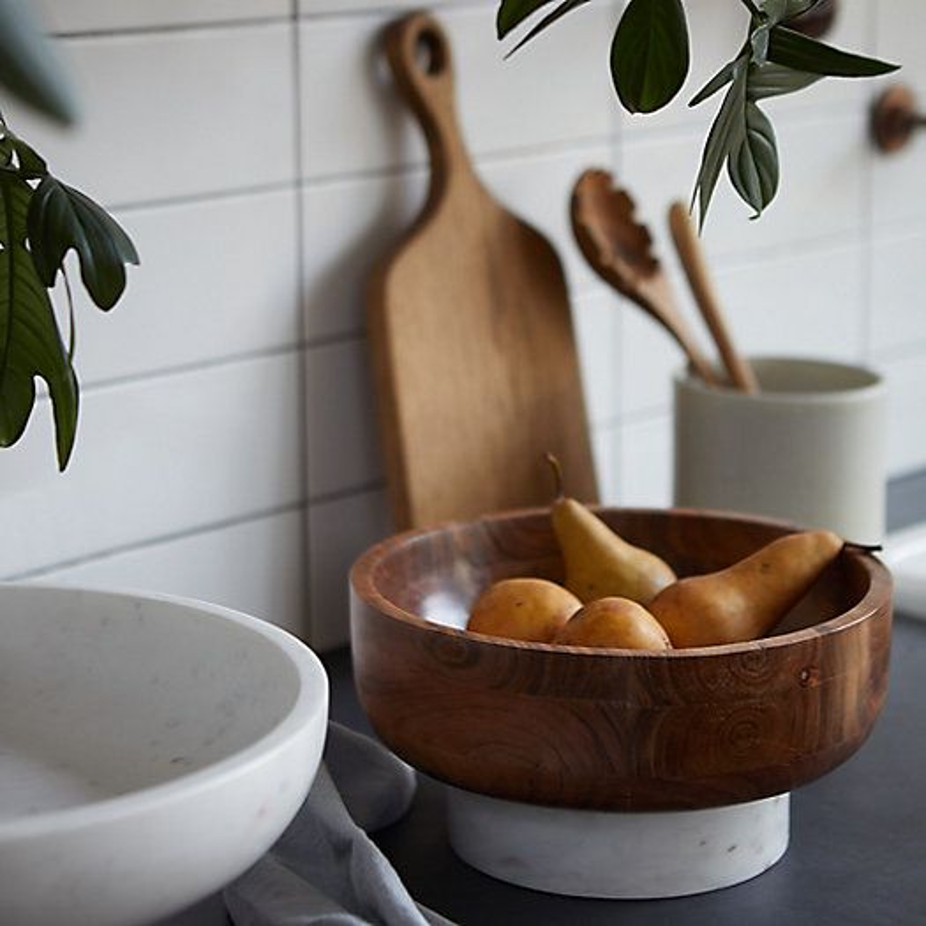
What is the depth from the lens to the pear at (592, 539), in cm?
172.3
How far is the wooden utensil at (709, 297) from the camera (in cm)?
203.9
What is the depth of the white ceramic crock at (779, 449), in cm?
200.3
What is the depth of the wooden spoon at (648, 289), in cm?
203.0
